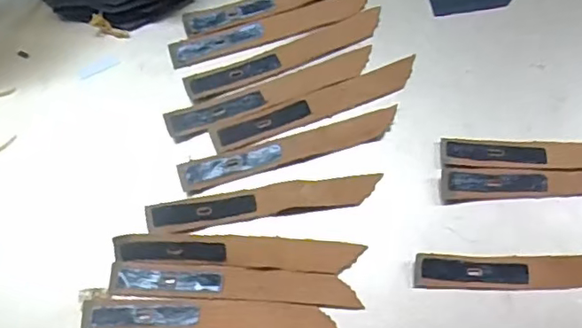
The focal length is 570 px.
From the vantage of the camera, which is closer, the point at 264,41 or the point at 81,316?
the point at 81,316

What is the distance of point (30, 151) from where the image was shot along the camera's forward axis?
32.0cm

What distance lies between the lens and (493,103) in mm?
328

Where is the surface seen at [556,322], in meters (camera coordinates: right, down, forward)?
(0.133, 0.079, 0.284)

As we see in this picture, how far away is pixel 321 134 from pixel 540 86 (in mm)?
133

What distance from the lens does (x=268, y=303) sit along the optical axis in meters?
0.29

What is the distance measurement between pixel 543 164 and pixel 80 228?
0.819 feet

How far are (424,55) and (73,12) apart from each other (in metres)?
0.21

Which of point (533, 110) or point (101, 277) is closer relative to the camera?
point (101, 277)

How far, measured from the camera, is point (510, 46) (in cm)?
34.1

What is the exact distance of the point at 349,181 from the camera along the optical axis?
0.31 meters

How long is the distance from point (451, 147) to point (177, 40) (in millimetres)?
172

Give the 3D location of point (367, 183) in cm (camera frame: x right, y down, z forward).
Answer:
(4.1, 1.0, 30.9)

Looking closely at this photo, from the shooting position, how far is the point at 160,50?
1.127 ft

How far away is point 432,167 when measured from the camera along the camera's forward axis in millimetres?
313

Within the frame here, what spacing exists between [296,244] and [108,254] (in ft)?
0.32

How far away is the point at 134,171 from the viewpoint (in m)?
0.31

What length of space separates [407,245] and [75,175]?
0.600ft

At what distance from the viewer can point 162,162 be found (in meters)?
0.31

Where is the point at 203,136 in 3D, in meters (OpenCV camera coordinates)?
(-0.049, -0.015, 0.319)

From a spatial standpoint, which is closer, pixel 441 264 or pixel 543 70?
pixel 441 264
